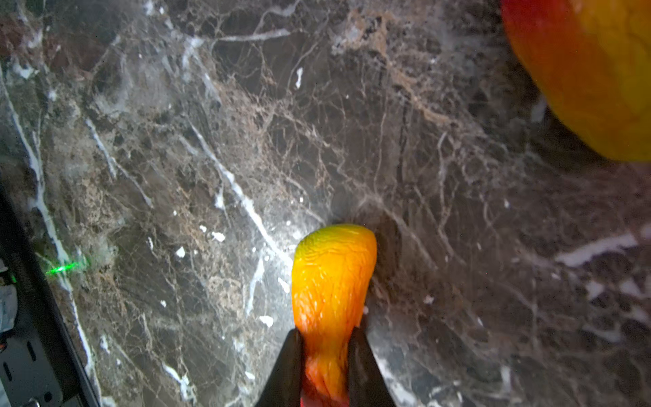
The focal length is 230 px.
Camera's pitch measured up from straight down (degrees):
15
